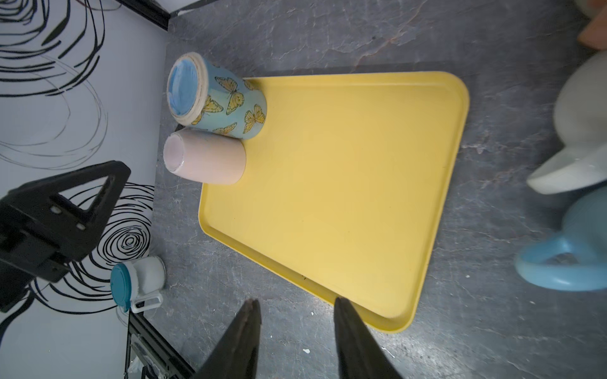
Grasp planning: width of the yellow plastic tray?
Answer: ~28.4 centimeters
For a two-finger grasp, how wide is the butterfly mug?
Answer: ~8.1 centimeters
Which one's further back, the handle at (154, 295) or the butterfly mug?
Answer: The handle
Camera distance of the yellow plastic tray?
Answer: ~28.4 centimeters
